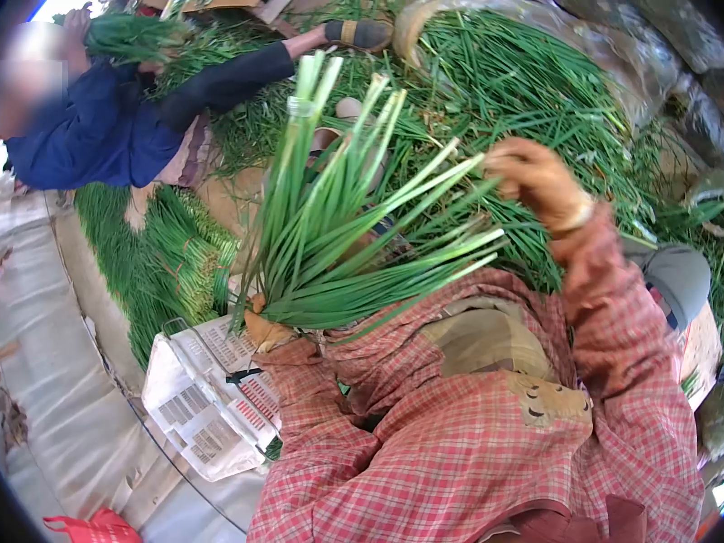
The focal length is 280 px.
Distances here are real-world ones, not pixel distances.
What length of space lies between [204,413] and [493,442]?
1340 mm

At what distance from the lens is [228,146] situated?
2.527 feet

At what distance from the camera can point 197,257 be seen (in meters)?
0.732

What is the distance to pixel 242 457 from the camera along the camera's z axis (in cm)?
86.3

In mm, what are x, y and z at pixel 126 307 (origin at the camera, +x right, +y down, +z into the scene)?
(-1261, 187, 1076)

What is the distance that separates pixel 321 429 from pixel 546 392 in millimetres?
253

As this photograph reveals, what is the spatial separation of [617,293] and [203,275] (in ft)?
3.118

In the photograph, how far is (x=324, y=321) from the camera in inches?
13.41

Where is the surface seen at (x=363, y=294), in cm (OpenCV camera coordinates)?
(0.1, 2.6, 32.2)

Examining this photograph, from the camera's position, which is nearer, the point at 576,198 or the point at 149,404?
the point at 576,198

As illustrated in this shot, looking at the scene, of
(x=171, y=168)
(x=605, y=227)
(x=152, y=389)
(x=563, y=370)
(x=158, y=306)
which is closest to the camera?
(x=605, y=227)

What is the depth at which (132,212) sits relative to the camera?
1.036 m

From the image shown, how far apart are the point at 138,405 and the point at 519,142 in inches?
66.30

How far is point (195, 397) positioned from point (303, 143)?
1.246 metres

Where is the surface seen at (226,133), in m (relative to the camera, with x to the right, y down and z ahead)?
(-0.430, -0.432, 0.722)

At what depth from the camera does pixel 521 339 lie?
0.884ft

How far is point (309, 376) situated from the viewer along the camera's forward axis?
352 mm

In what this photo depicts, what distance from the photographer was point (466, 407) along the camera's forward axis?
0.211 meters

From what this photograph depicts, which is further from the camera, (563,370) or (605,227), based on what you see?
(563,370)

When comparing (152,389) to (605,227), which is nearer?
(605,227)

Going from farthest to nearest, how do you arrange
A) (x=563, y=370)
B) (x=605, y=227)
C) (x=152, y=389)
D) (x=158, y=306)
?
1. (x=158, y=306)
2. (x=152, y=389)
3. (x=563, y=370)
4. (x=605, y=227)

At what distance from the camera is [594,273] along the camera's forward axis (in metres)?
0.208

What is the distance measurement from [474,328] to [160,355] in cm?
84.4
